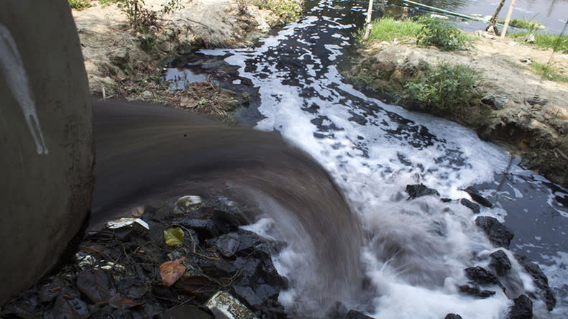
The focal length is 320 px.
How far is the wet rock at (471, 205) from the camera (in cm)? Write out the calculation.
Endpoints: (461, 198), (479, 212)
Actual span ≈ 28.9 cm
Span in the image = √((479 − 461)² + (212 − 198)²) = 23 px
Distance from the camera = focal length × actual span / span in the image = 320 × 28.9 / 23 = 402.1 cm
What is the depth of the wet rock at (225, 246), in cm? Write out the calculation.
Endpoints: (214, 244), (239, 244)
Actual span ≈ 20.5 cm
Span in the image = 239 − 214 = 25 px
Distance from the camera = focal length × actual span / span in the image = 320 × 20.5 / 25 = 262.4 cm
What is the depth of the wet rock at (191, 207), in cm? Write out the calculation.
Endpoints: (172, 209), (209, 211)
Actual span ≈ 32.1 cm
Span in the image = √((209 − 172)² + (211 − 209)²) = 37 px
Distance from the camera = focal length × actual span / span in the image = 320 × 32.1 / 37 = 277.6 cm
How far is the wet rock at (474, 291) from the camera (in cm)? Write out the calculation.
Endpoints: (458, 286), (492, 295)
Actual span ≈ 32.1 cm
Span in the image = √((492 − 458)² + (295 − 286)²) = 35 px
Distance from the camera = focal length × actual span / span in the image = 320 × 32.1 / 35 = 293.5 cm
